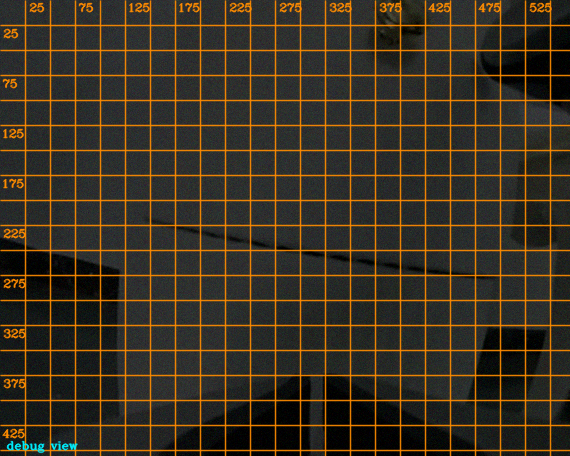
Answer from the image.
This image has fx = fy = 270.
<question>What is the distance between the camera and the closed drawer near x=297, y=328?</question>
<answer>130 mm.</answer>
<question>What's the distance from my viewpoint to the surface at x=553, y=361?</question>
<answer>149 mm.</answer>
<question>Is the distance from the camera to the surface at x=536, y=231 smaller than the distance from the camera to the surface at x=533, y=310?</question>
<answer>Yes.</answer>
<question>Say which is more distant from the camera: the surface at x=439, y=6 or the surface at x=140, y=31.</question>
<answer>The surface at x=140, y=31.</answer>
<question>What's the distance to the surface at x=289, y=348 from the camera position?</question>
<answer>129 mm.</answer>
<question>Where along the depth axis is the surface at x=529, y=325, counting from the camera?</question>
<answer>600 mm.</answer>
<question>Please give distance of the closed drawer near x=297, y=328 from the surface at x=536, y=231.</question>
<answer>439 mm.</answer>
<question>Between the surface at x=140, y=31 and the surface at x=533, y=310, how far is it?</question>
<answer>1432 mm.</answer>
